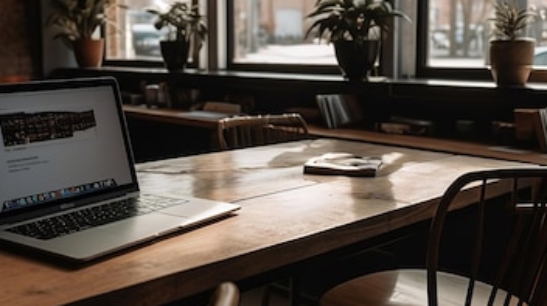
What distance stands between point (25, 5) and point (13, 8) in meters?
0.12

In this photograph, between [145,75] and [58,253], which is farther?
[145,75]

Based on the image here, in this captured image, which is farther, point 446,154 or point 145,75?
point 145,75

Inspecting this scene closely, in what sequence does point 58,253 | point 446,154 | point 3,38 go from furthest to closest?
point 3,38
point 446,154
point 58,253

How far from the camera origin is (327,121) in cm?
366

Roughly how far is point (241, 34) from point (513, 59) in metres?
2.28

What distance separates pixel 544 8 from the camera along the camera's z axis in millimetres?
3410

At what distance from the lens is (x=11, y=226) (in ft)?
4.49

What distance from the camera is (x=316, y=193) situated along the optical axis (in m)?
1.80

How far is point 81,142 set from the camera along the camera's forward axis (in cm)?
157

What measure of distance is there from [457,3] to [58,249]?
2.97m

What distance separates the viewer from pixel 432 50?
389 cm

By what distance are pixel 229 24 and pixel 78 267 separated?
4.04m

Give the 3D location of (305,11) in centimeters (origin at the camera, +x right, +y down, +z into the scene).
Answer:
(20, -88, 454)

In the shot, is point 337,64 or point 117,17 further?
point 117,17

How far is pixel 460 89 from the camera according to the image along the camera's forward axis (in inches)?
129

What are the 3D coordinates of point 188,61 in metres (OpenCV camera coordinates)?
(-0.62, -0.67, 5.26)

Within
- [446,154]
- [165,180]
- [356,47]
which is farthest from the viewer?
[356,47]

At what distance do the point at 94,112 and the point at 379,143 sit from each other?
1.61 m

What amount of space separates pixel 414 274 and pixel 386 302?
0.83 ft

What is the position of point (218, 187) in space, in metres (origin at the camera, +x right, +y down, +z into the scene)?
(-0.14, 0.09, 1.85)

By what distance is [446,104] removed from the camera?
140 inches

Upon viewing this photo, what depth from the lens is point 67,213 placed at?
4.81 ft
